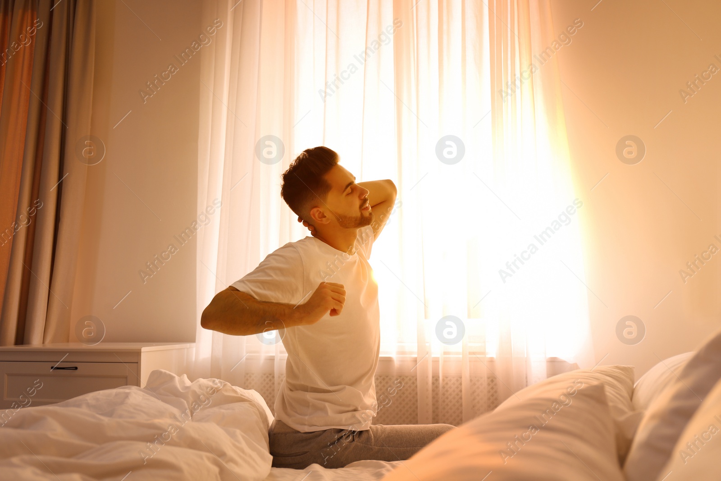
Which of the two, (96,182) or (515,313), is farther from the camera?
(96,182)

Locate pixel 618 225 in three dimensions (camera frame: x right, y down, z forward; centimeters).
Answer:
(149, -9, 282)

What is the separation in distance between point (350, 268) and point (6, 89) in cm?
292

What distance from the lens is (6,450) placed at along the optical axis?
81cm

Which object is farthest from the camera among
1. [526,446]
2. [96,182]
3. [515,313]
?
[96,182]

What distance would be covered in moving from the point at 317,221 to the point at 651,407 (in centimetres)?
129

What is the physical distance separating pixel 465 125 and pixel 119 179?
228 centimetres

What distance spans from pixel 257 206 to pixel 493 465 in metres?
2.75

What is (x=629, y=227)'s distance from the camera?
280cm

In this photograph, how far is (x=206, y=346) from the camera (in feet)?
9.55

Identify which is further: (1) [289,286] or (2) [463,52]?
(2) [463,52]

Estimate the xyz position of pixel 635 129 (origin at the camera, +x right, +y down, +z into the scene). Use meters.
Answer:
(1.60, -0.65, 2.85)

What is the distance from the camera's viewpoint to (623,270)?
2.78 meters

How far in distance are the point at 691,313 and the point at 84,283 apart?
3.67m

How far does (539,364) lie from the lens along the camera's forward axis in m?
2.63

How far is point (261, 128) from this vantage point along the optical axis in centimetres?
298

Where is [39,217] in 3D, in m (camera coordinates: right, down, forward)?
(-2.00, -0.14, 3.04)

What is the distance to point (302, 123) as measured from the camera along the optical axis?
9.87 feet

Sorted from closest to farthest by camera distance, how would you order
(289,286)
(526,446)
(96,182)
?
(526,446) → (289,286) → (96,182)

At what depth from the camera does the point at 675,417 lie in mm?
406

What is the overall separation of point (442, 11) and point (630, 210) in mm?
1596

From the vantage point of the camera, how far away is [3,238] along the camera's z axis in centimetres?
306

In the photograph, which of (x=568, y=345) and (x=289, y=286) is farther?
(x=568, y=345)
